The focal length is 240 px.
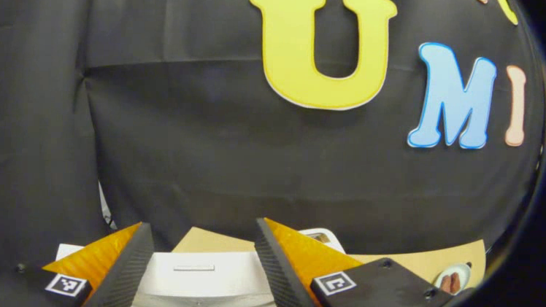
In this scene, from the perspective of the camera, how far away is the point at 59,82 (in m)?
0.433

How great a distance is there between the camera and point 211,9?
1.592 ft

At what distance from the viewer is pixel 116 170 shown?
0.688m

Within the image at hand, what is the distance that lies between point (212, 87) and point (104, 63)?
381 millimetres

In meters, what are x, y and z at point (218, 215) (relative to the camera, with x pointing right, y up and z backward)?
(-0.168, -0.236, -0.734)

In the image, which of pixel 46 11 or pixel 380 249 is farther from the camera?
pixel 380 249

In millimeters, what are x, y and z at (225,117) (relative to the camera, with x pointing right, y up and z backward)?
(-124, 110, -603)

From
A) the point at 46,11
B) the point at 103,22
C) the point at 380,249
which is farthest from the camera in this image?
the point at 380,249

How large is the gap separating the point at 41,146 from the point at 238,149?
58.6 centimetres

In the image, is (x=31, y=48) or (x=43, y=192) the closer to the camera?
(x=31, y=48)

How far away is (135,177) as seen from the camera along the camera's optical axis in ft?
2.291

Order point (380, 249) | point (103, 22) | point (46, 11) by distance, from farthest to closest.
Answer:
point (380, 249), point (103, 22), point (46, 11)

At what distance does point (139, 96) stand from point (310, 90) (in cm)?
49.1

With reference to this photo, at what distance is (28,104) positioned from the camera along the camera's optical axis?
347 millimetres

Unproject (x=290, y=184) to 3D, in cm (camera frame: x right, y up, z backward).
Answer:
(5.2, -10.0, -67.3)

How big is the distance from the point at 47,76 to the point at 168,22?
1.345ft

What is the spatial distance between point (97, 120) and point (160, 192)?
35.3 cm

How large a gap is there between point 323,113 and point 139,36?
0.578 meters

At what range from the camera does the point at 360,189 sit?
2.218ft

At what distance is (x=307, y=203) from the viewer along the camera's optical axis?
69.8 centimetres

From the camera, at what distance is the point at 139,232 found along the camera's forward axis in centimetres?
11.9

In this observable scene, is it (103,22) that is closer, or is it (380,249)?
(103,22)

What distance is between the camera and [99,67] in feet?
1.771
